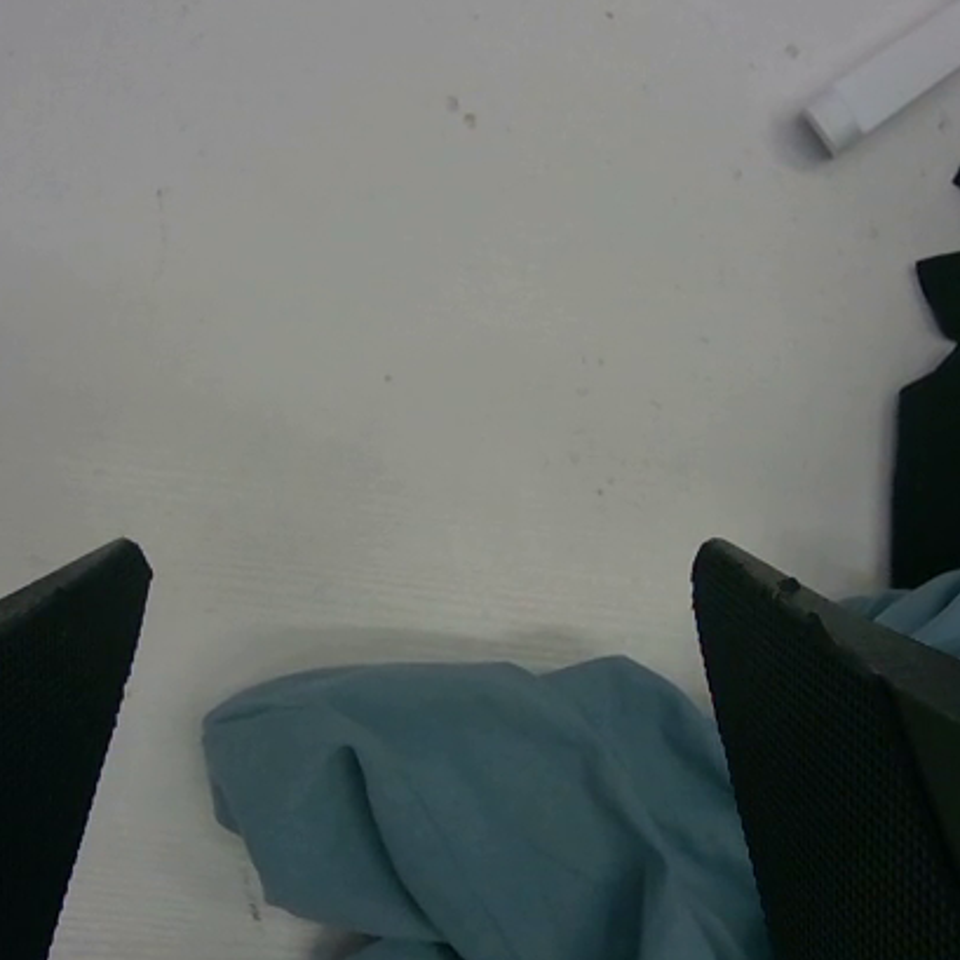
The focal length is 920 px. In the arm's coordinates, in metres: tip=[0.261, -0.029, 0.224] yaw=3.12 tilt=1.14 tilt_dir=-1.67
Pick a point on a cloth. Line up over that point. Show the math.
Cloth: pixel (529, 834)
Where the gripper would land: (338, 671)
Error right in the image: about 0.064 m
Error up in the image: about -0.052 m
Image right, in the arm's axes = (cos(yaw), sin(yaw)) = (cos(3.12), sin(3.12)) = (-1.000, 0.022)
Image up, in the arm's axes = (-sin(yaw), cos(yaw)) = (-0.022, -1.000)
Move = error right * image right + error up * image up = 0.064 * (-1.000, 0.022) + (-0.052) * (-0.022, -1.000) = (-0.063, 0.053) m
Target = tip + move = (0.261, -0.029) + (-0.063, 0.053) = (0.198, 0.024) m
Length of the move = sqrt((-0.063)^2 + 0.053^2) = 0.082 m
Lined up already (within 0.02 m)? 0.082 >= 0.02, so no
